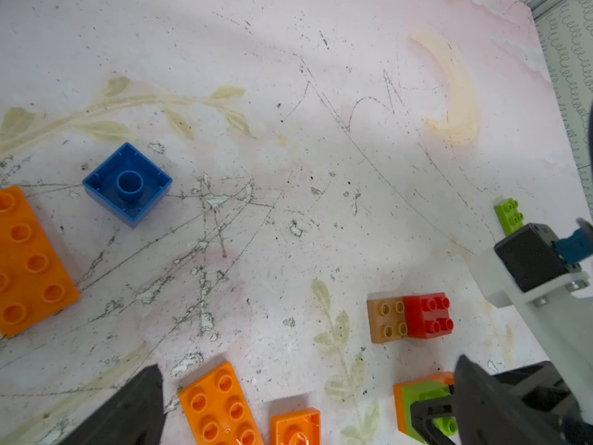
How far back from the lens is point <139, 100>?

8.2 in from the camera.

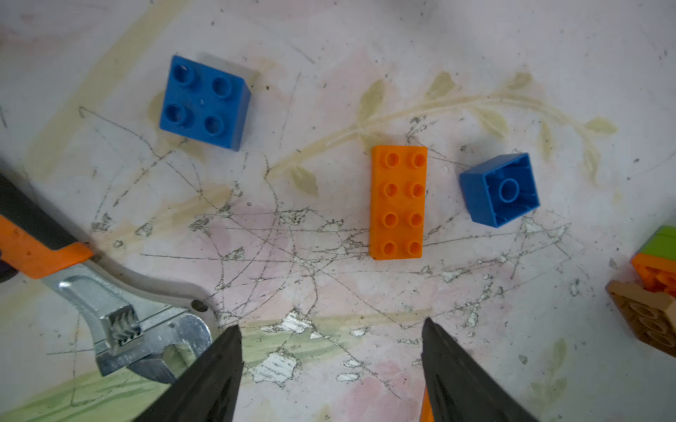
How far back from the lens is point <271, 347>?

5.8 in from the camera.

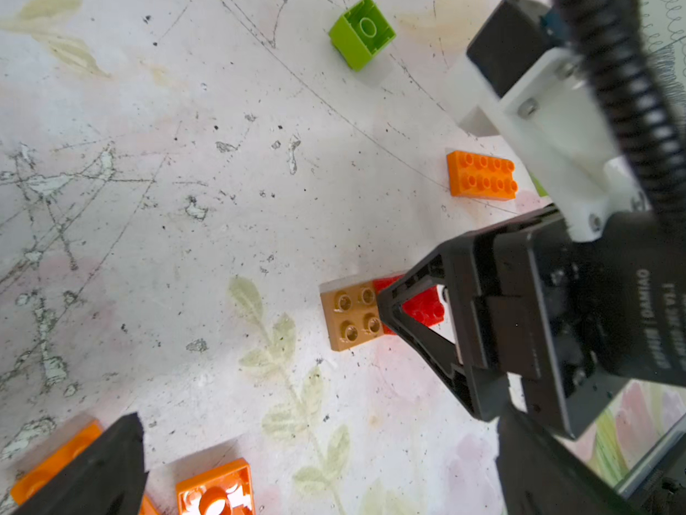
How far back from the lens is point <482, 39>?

5.7 in from the camera.

